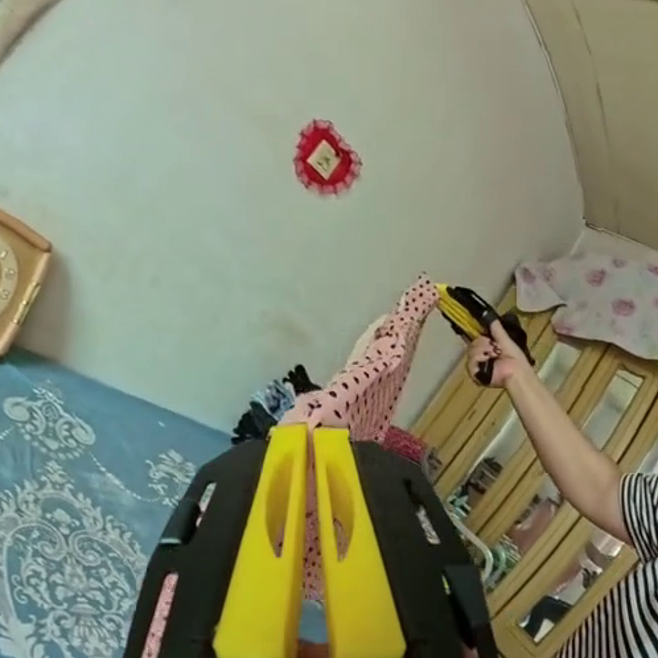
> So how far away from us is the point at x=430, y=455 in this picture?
Somewhere near 181.2 centimeters.
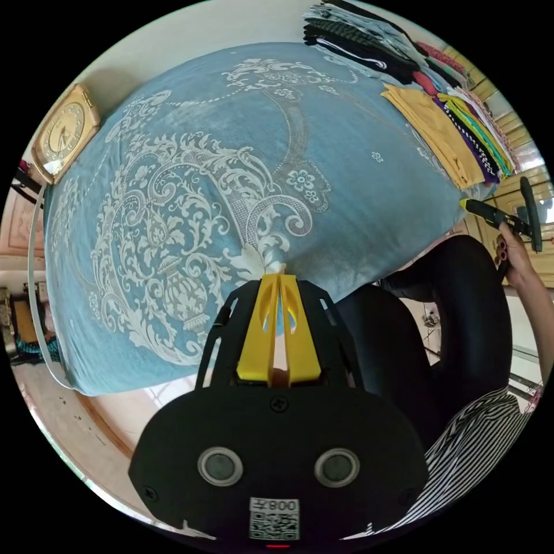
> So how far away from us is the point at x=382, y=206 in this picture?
Somewhere near 22.0 centimeters.
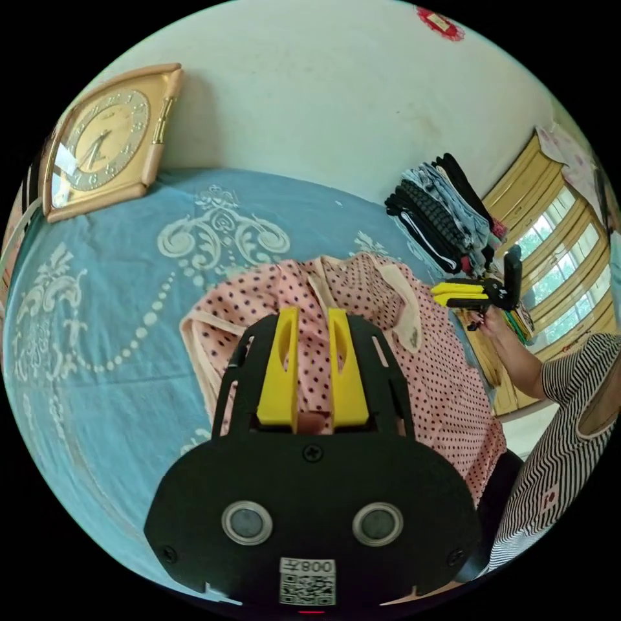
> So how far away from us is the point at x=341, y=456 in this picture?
Somewhere near 4.6 centimeters.
